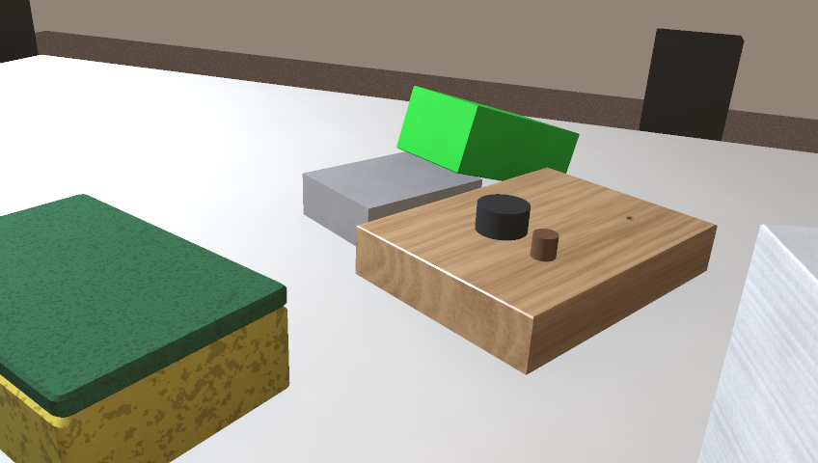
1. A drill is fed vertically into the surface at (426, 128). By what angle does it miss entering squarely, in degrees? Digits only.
72
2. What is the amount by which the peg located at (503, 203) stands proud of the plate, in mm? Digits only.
11
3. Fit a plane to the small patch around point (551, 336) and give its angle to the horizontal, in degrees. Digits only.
90
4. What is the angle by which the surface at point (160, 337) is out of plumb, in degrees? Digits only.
90
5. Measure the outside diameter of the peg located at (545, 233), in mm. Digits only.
9
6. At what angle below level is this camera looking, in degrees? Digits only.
24
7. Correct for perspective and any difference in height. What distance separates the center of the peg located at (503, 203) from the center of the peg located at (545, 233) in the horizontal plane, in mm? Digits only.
25
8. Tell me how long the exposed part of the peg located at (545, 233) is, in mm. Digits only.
9
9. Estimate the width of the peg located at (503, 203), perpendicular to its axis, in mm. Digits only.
20
